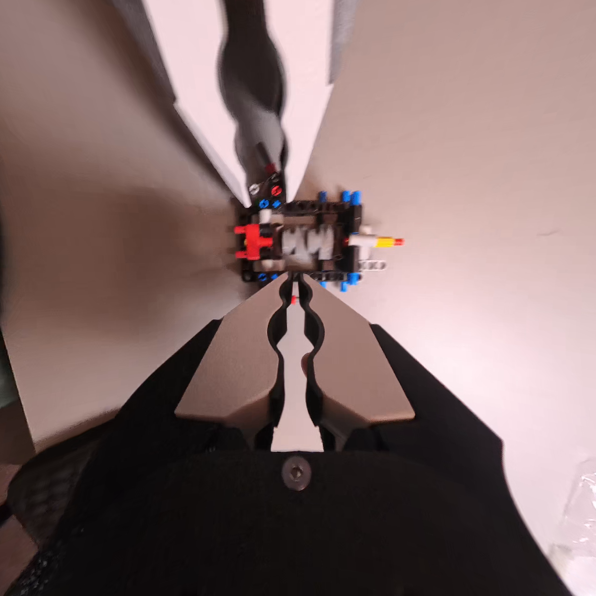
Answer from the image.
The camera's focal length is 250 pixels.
how far away is point column 65, row 409 from point column 516, row 26
(in mm) Digits only. 446
Camera-wise, point column 283, row 19 or point column 237, row 171, which is closer? point column 283, row 19
the depth at point column 109, row 127? (in mm) Digits only. 178
Give me the depth of point column 65, row 409. (in mm) Digits only. 223
Tell me the distance from the viewpoint to point column 516, row 26. (in mm) Digits only. 160
I want to know how far point column 526, row 145 is from the camera. (in mm) Digits only. 173
